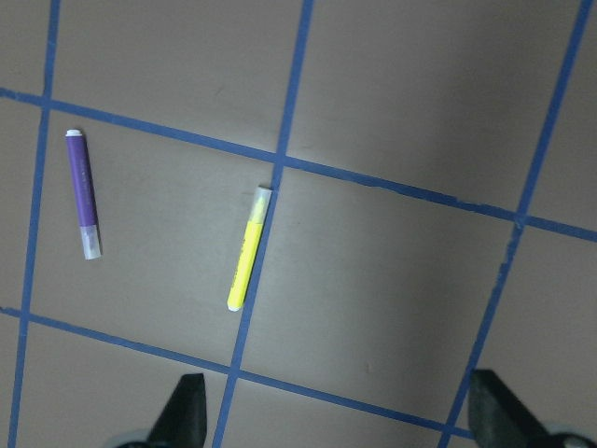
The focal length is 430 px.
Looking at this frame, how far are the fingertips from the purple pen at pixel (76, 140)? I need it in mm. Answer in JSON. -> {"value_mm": 383}
